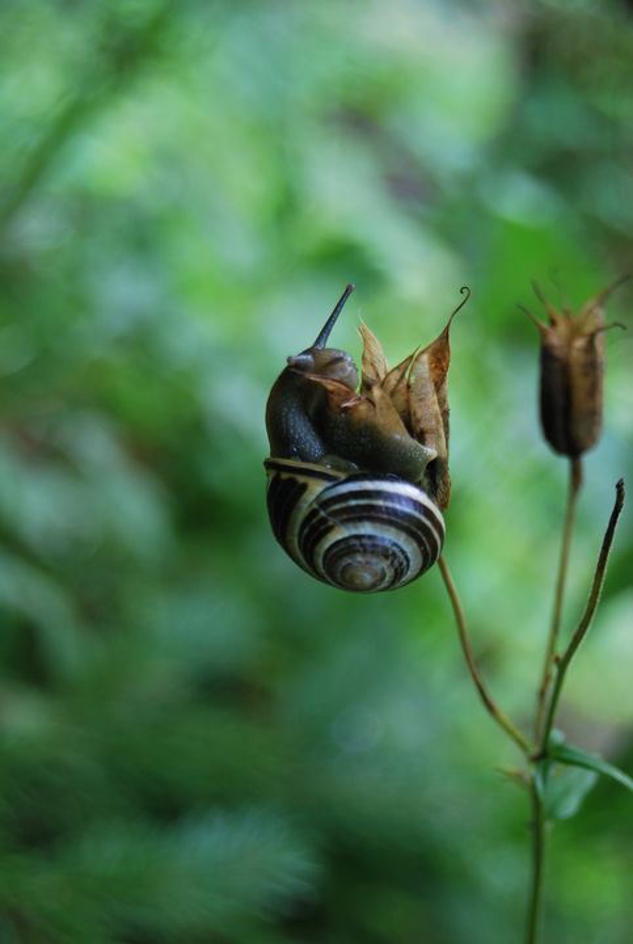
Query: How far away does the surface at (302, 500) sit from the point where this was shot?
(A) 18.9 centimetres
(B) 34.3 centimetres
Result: A
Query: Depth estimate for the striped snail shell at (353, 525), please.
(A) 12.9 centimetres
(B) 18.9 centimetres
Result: B
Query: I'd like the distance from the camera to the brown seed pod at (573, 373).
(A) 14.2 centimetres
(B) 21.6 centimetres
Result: B
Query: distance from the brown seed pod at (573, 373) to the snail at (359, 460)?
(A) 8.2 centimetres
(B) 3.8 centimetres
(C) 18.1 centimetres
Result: B
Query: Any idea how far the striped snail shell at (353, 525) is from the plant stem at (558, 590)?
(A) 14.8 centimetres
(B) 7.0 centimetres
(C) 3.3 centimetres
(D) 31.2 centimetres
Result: C
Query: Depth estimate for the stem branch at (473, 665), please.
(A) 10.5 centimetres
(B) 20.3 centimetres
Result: B
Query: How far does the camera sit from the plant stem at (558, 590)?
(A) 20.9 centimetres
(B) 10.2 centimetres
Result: A
